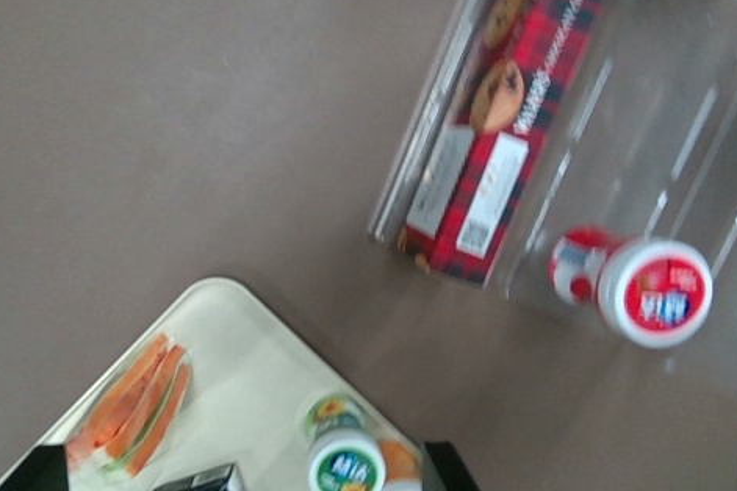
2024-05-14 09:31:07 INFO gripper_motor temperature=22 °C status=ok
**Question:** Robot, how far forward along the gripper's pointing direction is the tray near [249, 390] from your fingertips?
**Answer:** Approximately 13.0 in

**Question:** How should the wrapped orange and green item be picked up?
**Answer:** gently, without squeezing it

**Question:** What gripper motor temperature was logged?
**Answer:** The logged gripper motor temperature was 22 °C.

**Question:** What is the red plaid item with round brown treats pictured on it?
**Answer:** a package of cookies

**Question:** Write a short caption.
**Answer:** Packaged foods sit on a cream tray and in a clear plastic bin on a brown surface.

